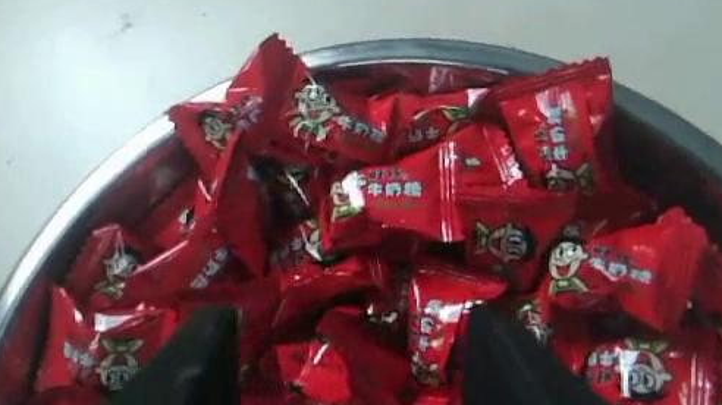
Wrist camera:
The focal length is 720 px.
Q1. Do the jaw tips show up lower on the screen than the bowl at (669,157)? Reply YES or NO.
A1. YES.

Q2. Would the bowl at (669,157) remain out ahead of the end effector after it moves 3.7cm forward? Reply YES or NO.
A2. YES.

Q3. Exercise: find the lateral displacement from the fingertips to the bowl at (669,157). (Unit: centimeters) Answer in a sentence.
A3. With respect to the gripper tips, the lateral displacement of the bowl at (669,157) is 8.1cm to the right.

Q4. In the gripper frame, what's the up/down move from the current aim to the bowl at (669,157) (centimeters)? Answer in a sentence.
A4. Viewed through the wrist-mounted camera, the bowl at (669,157) is displaced vertically from the gripper's boresight by 0.9cm up.

